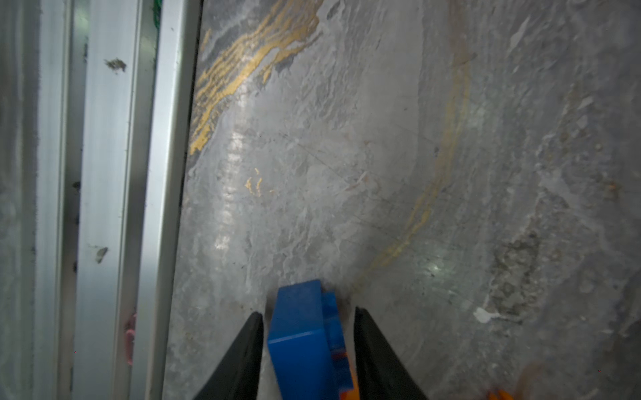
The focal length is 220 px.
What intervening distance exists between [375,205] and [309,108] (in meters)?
0.048

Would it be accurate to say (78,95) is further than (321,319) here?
Yes

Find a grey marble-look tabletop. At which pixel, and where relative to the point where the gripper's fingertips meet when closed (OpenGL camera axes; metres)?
(346,173), offset (0.019, 0.060, -0.001)

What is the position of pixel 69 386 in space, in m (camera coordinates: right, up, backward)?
(-0.118, -0.090, -0.112)

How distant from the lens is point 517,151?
93mm

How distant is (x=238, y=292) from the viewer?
10.3 cm

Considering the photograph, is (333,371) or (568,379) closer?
(333,371)

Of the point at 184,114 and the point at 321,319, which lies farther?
the point at 184,114

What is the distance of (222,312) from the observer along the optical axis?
0.105m

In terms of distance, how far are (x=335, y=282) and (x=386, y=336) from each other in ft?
0.114

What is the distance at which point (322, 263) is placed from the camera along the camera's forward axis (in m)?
0.101

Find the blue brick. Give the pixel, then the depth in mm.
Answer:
(301, 339), 70 mm

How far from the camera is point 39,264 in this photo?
0.340ft

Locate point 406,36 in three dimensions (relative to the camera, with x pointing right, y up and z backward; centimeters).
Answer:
(4.1, 6.0, -8.9)

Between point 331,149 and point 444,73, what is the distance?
5.4 centimetres

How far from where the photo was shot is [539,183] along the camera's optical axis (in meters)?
0.095

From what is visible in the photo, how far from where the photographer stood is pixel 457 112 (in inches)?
3.61

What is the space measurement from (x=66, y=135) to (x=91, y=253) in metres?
0.050

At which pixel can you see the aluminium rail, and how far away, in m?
[103,173], 0.099 m

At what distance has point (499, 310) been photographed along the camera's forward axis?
0.102m
